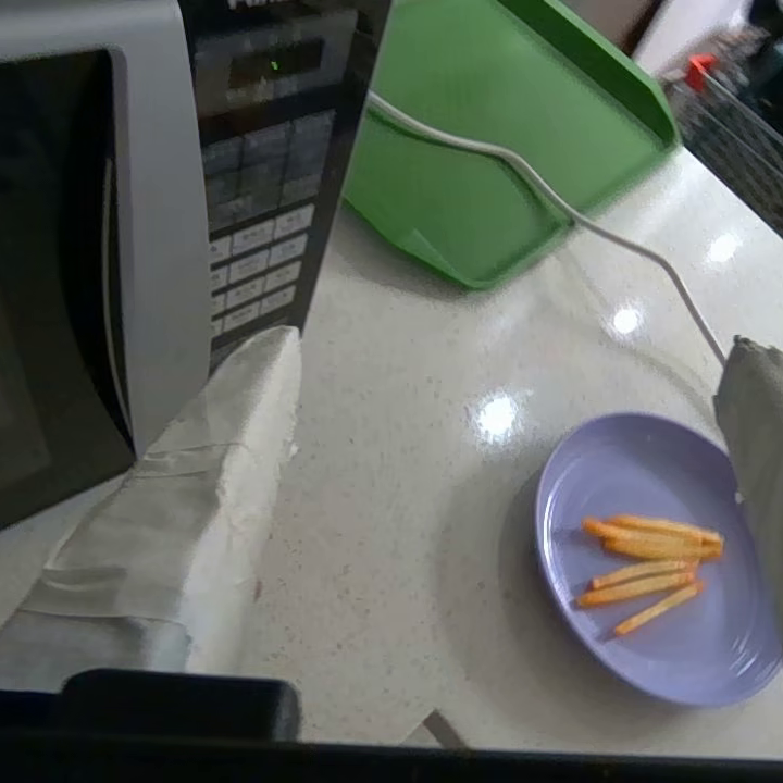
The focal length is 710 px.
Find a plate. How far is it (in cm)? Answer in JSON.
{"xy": [632, 465], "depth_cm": 48.4}
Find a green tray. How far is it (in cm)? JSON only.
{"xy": [501, 72], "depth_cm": 67.0}
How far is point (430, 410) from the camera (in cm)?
45.9
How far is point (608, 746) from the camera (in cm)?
40.4
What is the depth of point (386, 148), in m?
0.551
